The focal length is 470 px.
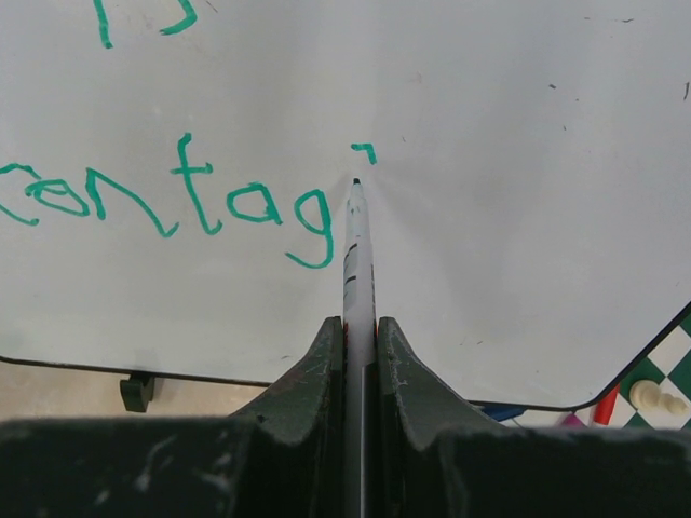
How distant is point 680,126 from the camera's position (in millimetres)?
168

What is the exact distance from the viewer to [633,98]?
0.162 metres

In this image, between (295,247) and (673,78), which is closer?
(673,78)

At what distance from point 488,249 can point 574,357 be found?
117 mm

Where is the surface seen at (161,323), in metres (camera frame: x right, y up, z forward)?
(-0.108, -0.038, 0.281)

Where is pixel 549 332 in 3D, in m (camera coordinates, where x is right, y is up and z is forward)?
(0.119, -0.043, 0.264)

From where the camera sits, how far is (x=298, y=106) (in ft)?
0.576

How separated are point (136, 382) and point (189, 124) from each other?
0.647 feet

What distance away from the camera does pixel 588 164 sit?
0.599 feet

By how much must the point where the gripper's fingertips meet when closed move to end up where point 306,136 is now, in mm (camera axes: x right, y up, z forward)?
(-22, 69, 35)

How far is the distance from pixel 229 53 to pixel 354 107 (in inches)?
1.85

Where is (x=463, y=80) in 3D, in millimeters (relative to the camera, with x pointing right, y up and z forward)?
(42, 63, 163)

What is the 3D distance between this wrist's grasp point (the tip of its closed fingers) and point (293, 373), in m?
0.057

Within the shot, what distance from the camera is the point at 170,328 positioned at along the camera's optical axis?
11.19 inches

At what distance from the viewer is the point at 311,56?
162 millimetres

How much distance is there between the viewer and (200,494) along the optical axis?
3.1 centimetres

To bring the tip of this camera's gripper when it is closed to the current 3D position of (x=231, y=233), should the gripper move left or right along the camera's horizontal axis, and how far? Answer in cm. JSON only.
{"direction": "left", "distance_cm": 6.0}

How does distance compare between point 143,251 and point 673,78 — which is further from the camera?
point 143,251

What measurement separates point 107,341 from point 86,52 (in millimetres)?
188

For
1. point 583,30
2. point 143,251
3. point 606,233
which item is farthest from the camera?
point 143,251

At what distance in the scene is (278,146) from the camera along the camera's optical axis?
188 mm

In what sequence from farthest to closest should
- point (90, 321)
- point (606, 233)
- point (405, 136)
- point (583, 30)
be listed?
1. point (90, 321)
2. point (606, 233)
3. point (405, 136)
4. point (583, 30)

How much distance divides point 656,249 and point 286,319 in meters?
0.196

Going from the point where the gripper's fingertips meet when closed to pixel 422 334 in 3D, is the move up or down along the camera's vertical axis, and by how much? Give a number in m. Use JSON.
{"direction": "down", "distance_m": 0.023}

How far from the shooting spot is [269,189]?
0.204 meters

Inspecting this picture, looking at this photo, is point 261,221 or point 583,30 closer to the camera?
point 583,30

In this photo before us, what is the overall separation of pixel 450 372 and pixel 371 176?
6.40 inches
